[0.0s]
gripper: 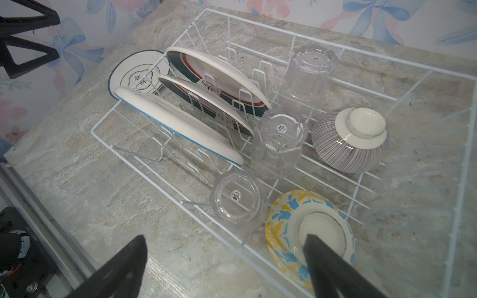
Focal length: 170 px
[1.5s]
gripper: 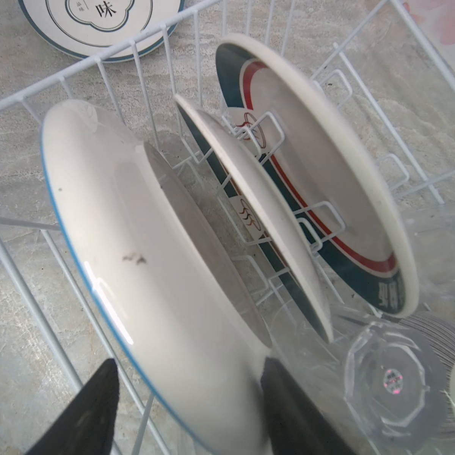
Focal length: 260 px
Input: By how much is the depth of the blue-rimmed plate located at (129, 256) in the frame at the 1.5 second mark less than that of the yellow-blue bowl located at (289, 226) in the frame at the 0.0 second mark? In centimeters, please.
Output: 14 centimetres.
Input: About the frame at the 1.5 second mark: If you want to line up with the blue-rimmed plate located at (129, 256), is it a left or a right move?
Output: Left.
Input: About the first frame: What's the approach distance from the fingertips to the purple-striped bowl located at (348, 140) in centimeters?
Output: Around 16 centimetres.
